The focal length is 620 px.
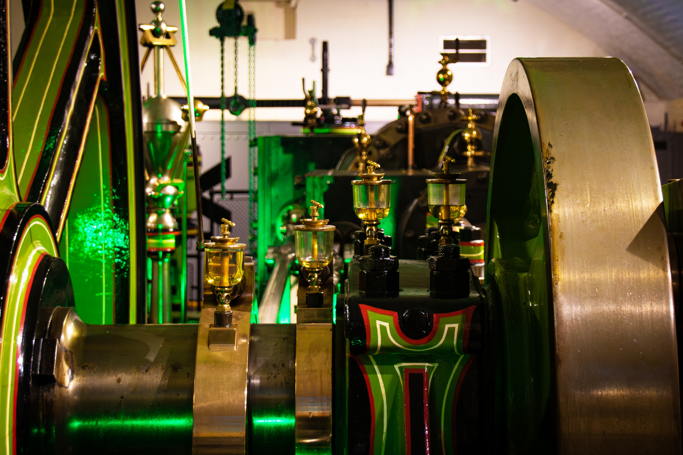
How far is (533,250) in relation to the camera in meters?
1.15

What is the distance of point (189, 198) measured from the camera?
5141mm

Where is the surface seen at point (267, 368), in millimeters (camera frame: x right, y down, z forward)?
(-137, 261, 1150)

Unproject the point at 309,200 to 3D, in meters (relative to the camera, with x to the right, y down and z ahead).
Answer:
(-0.18, -0.15, 3.46)

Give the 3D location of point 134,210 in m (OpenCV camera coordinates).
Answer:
(-0.63, -0.05, 1.88)

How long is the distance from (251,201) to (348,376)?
388 centimetres

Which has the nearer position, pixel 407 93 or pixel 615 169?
pixel 615 169

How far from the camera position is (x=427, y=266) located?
1.34 meters

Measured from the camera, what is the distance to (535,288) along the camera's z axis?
3.32 ft

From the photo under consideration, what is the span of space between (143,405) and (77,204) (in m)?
0.84

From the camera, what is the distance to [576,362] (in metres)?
0.79

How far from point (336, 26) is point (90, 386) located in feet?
27.4

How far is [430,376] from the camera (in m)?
1.08

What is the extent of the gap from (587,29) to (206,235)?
5.98m

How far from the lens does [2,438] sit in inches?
38.6

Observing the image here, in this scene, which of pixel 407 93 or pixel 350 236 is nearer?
pixel 350 236

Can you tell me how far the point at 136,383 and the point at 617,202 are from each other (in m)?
0.85

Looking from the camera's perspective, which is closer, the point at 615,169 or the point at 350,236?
the point at 615,169

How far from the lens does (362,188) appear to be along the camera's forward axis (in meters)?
1.56

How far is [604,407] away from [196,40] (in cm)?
883

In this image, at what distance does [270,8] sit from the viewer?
29.2 feet

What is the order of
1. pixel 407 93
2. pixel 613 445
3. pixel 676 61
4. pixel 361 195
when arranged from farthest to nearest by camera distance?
pixel 407 93 → pixel 676 61 → pixel 361 195 → pixel 613 445

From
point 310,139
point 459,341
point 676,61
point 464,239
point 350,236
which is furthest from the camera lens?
point 676,61
